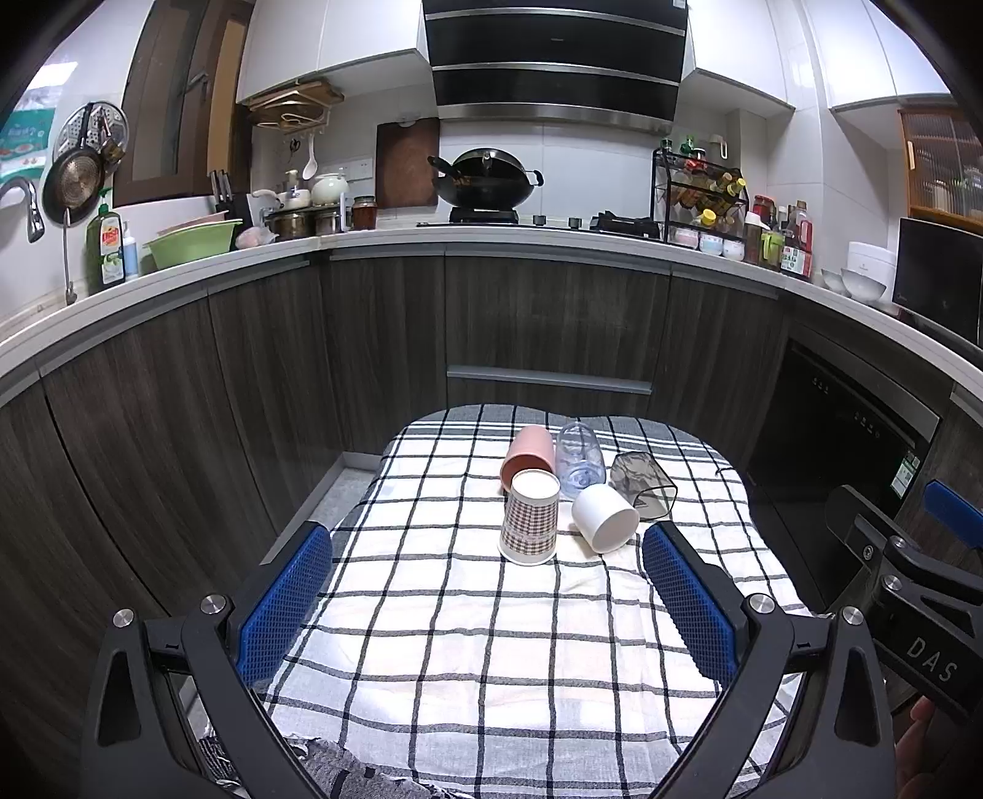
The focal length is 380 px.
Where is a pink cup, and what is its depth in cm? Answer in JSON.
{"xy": [534, 450], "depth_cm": 49.2}
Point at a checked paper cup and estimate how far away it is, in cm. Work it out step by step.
Location: (527, 539)
Edge pixels: (504, 515), (556, 519)
Apparent span = √((556 − 504)² + (519 − 515)²) = 52 px
Physical span ≈ 5.7 cm
Distance = focal length × physical span / apparent span = 380 × 5.7 / 52 = 41.7 cm
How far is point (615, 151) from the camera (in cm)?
114.9
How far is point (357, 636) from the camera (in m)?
0.306
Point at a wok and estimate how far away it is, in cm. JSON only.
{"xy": [489, 192], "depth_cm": 100.6}
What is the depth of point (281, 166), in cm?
121.1
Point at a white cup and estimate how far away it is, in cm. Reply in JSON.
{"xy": [606, 520], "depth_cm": 39.2}
